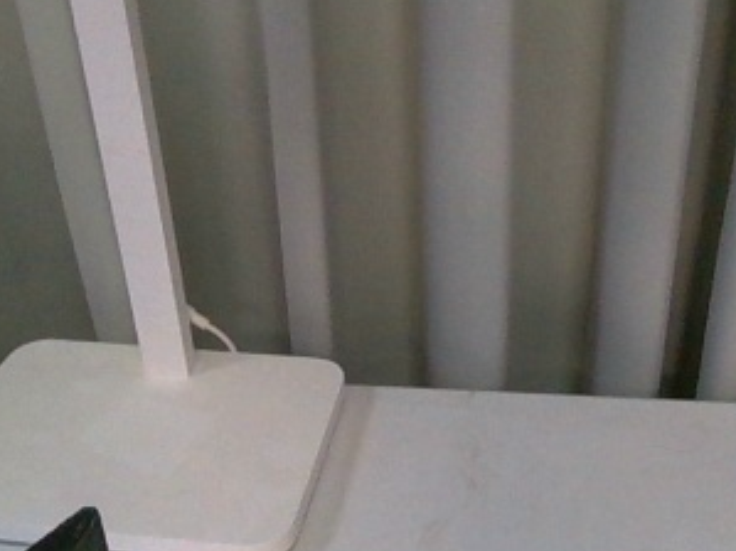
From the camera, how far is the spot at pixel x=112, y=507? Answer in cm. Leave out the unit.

47.6

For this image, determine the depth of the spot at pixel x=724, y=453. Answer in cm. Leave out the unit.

52.1

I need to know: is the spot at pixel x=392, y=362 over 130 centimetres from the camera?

no

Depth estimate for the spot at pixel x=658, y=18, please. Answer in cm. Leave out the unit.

49.4

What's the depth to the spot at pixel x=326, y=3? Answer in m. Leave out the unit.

0.542

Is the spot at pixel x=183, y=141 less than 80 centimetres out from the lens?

yes

